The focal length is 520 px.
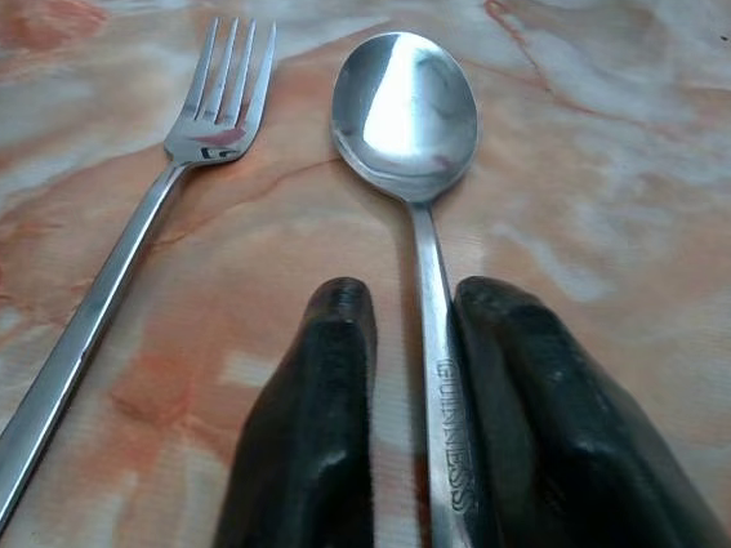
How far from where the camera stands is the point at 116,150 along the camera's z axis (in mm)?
141

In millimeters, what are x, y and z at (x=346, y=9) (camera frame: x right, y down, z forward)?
(-8, -104, 204)

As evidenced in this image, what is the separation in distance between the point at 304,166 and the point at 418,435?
0.077 m

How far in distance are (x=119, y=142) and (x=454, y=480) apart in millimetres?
121

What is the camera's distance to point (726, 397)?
107 millimetres

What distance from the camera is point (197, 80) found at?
162 mm

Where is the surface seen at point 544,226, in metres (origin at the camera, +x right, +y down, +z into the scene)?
(0.046, -0.012, 0.134)

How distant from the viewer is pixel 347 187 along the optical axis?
13.7 centimetres

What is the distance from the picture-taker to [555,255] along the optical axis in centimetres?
12.8

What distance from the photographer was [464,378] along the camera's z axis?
100 mm

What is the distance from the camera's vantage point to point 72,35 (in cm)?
17.7

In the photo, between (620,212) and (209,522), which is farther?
(620,212)

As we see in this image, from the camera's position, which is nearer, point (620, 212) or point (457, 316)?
point (457, 316)

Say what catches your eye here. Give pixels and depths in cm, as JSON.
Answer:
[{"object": "spoon", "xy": [405, 110], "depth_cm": 14.7}]

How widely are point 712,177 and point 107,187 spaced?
0.553 feet

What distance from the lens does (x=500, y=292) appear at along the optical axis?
3.96 inches

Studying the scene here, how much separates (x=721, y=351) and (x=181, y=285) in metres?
0.118

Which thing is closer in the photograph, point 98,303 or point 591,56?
point 98,303
